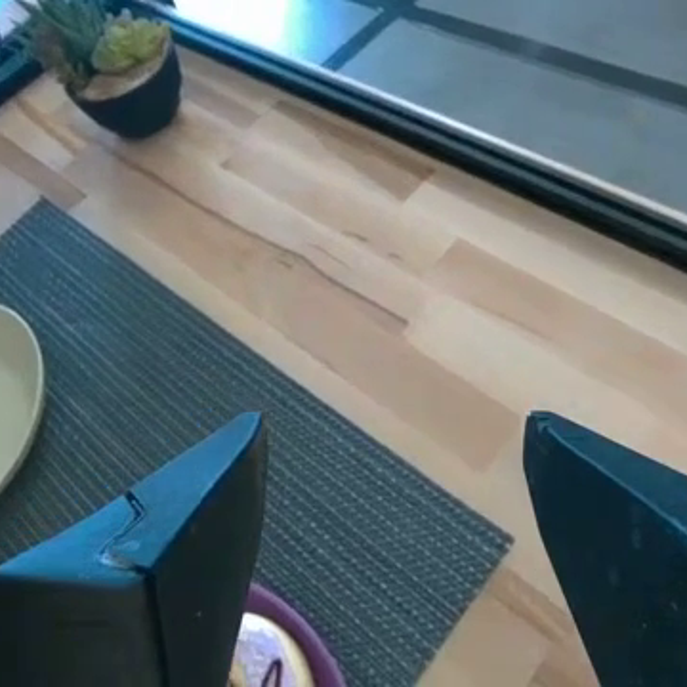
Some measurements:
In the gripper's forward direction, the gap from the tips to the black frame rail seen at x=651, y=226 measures 0.305 metres.
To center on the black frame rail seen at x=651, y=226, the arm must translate right.
